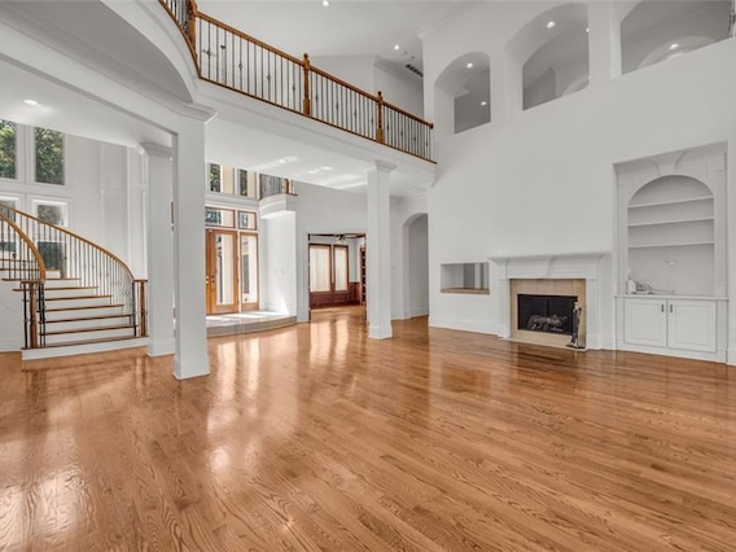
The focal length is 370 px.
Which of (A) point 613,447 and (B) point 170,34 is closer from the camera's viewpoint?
(A) point 613,447

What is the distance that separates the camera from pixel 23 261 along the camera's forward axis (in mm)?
6821

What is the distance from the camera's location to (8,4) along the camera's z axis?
2907mm

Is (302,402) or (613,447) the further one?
(302,402)

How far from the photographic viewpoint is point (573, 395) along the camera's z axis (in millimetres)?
3600

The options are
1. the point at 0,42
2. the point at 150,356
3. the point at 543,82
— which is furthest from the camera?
the point at 543,82

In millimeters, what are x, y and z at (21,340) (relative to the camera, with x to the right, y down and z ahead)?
(-6128, 1136, 6823)

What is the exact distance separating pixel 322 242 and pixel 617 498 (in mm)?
12852

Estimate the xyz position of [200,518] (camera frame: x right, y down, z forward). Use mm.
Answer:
(-834, 1212, 1892)

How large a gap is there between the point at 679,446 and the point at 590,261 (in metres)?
3.85

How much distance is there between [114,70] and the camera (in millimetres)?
3829

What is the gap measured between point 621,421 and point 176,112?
5588mm

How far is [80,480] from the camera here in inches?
91.5

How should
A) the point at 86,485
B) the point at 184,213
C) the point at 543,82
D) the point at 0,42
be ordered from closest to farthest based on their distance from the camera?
the point at 86,485 < the point at 0,42 < the point at 184,213 < the point at 543,82

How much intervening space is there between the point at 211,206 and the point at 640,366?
10.2 meters

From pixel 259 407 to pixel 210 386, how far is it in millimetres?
1040

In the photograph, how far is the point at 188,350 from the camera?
15.2 feet

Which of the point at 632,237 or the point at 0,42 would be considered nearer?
the point at 0,42

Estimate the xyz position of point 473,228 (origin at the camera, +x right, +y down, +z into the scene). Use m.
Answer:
(2.21, -0.99, 7.72)

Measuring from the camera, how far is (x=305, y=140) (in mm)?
5945

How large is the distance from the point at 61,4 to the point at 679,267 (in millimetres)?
7918

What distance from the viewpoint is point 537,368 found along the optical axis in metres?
4.66

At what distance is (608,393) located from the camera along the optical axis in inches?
145
